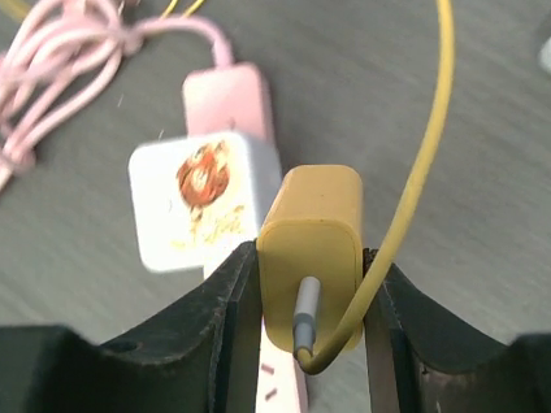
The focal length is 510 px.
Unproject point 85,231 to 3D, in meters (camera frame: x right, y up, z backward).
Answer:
(-0.118, -0.016, -0.330)

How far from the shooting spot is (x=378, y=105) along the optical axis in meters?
0.285

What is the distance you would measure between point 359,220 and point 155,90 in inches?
8.79

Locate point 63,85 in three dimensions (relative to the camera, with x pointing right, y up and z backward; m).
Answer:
(-0.127, 0.073, -0.316)

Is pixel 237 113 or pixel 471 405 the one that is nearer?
pixel 471 405

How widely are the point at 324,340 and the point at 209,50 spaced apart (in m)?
0.225

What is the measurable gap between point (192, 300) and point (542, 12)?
0.261 meters

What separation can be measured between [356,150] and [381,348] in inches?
7.65

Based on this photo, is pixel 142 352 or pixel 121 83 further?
pixel 121 83

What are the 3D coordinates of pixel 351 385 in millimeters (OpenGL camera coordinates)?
(44, -102, -290)

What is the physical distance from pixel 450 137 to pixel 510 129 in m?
0.033

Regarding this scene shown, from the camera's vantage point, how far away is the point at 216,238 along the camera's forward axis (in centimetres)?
21.8

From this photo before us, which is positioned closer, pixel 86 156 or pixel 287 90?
pixel 287 90

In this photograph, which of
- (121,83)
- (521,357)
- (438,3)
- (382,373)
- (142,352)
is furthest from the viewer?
(121,83)

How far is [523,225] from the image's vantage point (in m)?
0.266

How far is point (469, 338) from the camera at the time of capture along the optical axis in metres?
0.078

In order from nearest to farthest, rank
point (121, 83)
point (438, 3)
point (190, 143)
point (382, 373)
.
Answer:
point (382, 373) < point (190, 143) < point (438, 3) < point (121, 83)

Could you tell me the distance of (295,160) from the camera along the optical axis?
0.974ft

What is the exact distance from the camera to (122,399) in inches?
1.99

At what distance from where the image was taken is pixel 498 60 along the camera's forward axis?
268mm

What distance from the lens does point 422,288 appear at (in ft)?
0.918

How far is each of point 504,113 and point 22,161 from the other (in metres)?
0.282

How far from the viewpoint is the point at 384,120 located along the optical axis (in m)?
0.284
